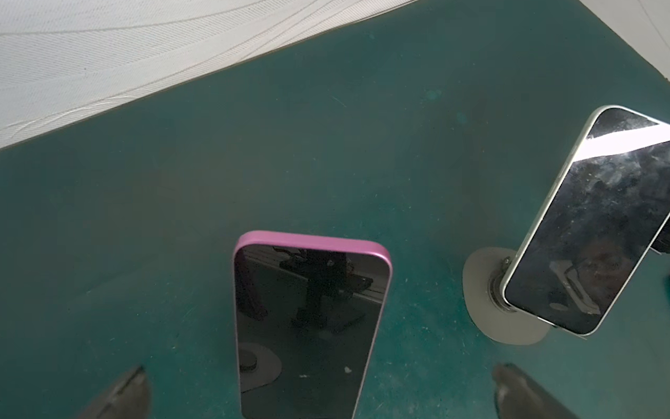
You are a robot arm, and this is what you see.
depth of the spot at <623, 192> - 24.0 cm.
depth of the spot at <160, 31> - 32.7 cm.
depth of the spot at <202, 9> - 33.3 cm.
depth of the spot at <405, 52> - 43.9 cm.
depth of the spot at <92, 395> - 26.7 cm.
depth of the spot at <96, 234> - 31.0 cm.
